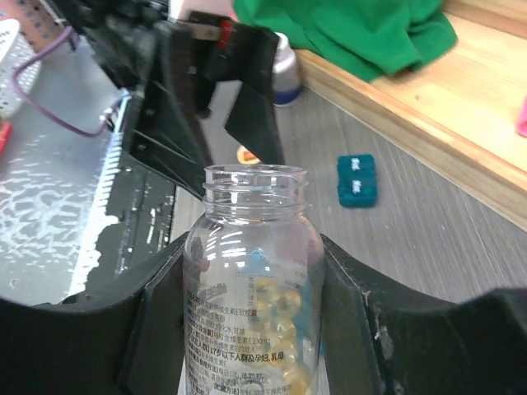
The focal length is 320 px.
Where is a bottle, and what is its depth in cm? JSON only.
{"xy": [253, 262], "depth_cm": 9.9}
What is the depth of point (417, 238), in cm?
32.3
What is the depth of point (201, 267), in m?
0.10
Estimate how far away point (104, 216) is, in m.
0.44
